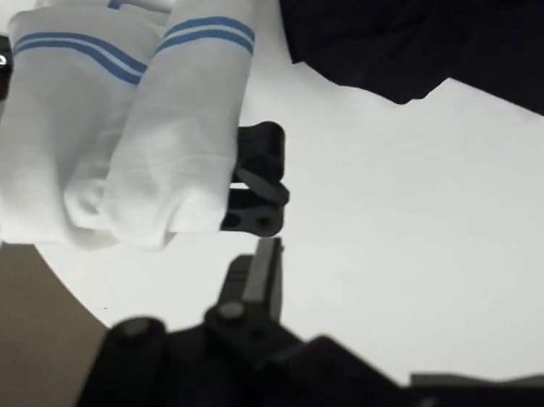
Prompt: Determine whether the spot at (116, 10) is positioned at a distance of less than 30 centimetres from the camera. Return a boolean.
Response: False

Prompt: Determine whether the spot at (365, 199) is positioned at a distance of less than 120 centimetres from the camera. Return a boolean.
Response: True

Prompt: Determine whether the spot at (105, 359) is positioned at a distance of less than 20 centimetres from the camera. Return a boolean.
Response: True

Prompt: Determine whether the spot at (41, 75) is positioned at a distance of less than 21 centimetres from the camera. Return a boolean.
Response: False

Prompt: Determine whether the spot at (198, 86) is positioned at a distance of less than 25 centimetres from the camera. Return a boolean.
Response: False

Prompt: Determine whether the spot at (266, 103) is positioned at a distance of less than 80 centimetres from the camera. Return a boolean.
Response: True

